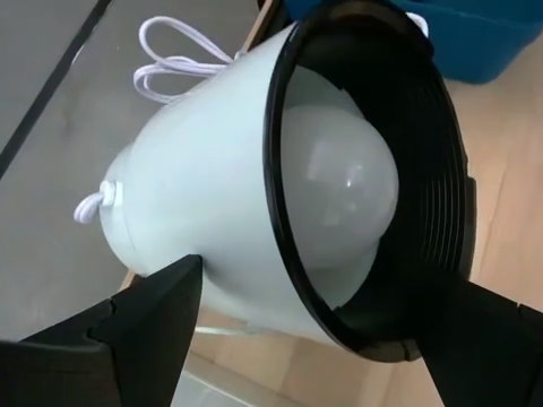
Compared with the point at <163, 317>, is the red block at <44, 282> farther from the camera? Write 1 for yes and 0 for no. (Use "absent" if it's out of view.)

absent

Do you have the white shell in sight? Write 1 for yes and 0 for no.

1

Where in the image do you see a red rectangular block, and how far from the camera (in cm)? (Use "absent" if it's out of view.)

absent

